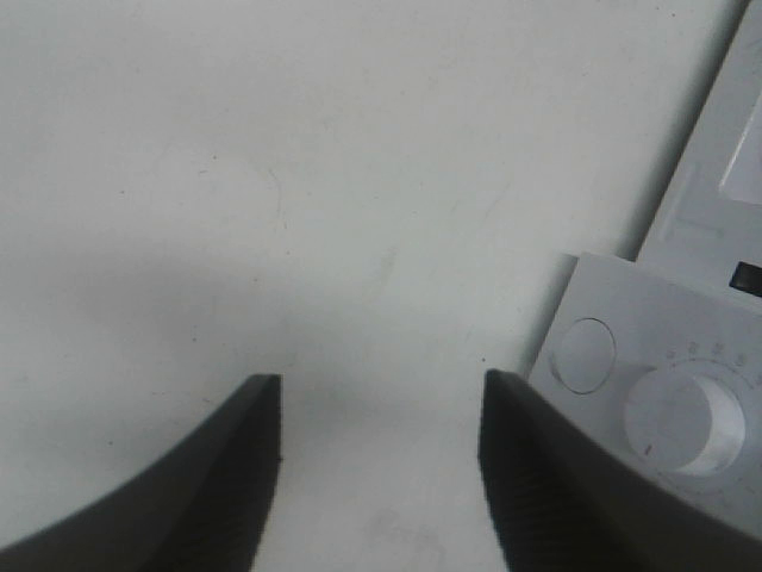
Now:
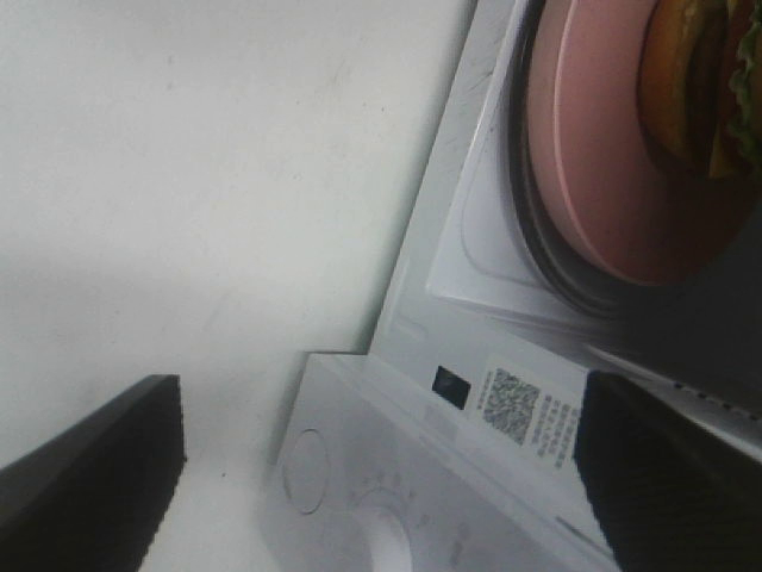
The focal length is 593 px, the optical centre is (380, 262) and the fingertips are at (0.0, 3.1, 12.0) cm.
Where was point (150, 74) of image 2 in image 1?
out of view
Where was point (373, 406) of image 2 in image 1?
[679, 287]
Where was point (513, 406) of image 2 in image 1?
out of view
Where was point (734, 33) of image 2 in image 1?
out of view
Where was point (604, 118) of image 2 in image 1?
out of view
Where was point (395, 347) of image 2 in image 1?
[675, 249]
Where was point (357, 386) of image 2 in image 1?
[653, 273]
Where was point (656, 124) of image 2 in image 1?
out of view
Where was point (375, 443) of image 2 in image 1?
[684, 319]
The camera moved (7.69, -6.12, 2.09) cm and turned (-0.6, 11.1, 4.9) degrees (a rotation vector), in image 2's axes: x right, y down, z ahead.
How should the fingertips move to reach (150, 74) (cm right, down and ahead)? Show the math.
Match in image 1: out of view, so can't triangulate
Depth by eye ~ 24.6 cm
Right of the camera ~ -9.4 cm
Down from the camera ~ -7.7 cm
From the fingertips = (right, down, depth) - fingertips = (-9.4, -7.7, 24.6) - (0.0, 3.1, 12.0) = (-9.4, -10.8, 12.6) cm
Is that point where the fingertips would close? no
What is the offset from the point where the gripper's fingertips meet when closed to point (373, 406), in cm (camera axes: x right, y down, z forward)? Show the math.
Match in image 1: (679, 287)
Lens distortion: small
With the camera's turn undone = (679, 287) rotated by (0.6, -11.1, -4.9) degrees = (547, 260)
Disparity in x = 547 - 373 = 174 px
Pixels from centre = 547 - 380 = 167 px
Depth = (focal length * move right - pixels from centre * move ahead) / disparity = (593 * 7.69 - 167 * 2.09) / 174 = (4560.17 - 349.03) / 174 = 4211.14 / 174 = 24.2 cm
Right of the camera = (x - centre x) * depth / focal length = (373 - 380) * 24.2 / 593 = -0.3 cm
Down from the camera = (y - centre y) * depth / focal length = (406 - 262) * 24.2 / 593 = 5.9 cm
From the fingertips = (right, down, depth) - fingertips = (-0.3, 5.9, 24.2) - (0.0, 3.1, 12.0) = (-0.3, 2.8, 12.2) cm
Is that point where the fingertips would close? no
